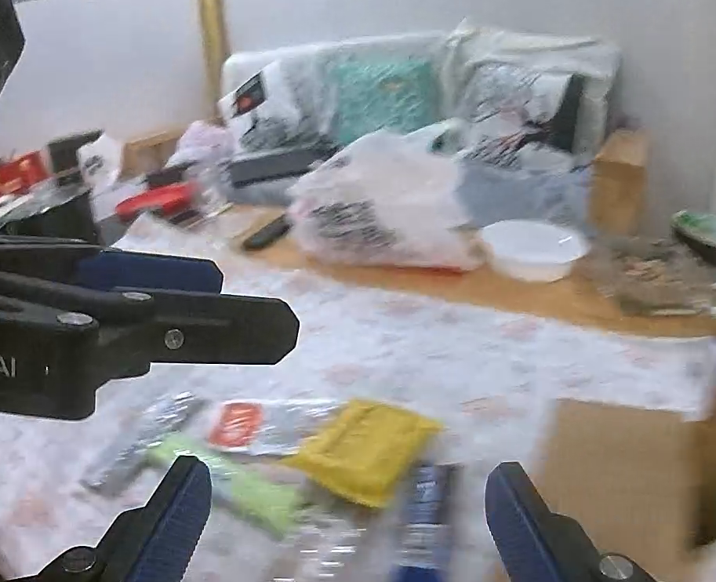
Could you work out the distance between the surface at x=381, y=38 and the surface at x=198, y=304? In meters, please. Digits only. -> 1.912
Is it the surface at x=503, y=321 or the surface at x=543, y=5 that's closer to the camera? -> surface at x=503, y=321
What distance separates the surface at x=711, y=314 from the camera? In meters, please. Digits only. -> 0.460
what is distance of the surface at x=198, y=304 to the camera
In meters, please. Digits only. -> 0.120
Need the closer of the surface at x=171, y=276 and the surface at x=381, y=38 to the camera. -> surface at x=171, y=276
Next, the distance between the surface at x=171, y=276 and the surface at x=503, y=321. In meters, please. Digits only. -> 0.379
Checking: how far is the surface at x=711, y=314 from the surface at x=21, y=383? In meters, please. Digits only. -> 0.618
